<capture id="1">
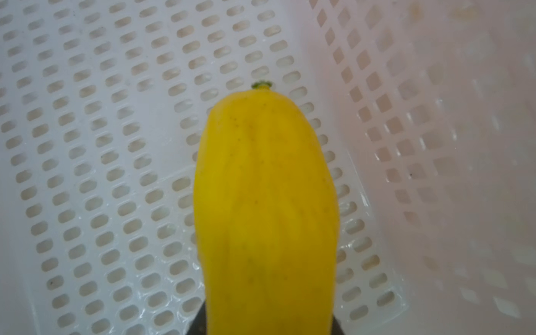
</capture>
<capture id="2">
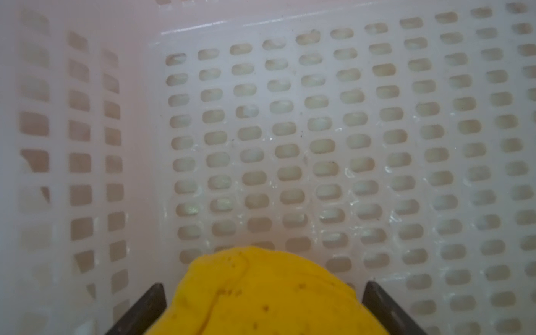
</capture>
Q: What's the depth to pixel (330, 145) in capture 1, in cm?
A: 14.9
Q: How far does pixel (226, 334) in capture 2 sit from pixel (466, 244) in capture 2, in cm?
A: 10.5
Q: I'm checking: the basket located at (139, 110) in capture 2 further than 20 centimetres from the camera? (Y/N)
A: N
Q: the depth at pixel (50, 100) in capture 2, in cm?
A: 7.8
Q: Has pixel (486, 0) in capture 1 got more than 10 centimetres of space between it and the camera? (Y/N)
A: N
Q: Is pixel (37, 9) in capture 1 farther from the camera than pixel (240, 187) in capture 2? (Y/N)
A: Y
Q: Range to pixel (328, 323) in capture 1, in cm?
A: 6.7
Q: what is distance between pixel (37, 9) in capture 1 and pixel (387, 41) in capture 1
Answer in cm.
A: 19.4
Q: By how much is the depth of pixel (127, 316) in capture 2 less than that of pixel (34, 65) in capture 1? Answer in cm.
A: 6.6
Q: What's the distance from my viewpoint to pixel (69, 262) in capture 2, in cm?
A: 8.3
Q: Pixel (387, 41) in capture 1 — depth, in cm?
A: 9.5
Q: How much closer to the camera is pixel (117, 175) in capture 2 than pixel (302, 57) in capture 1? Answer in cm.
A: 4.3
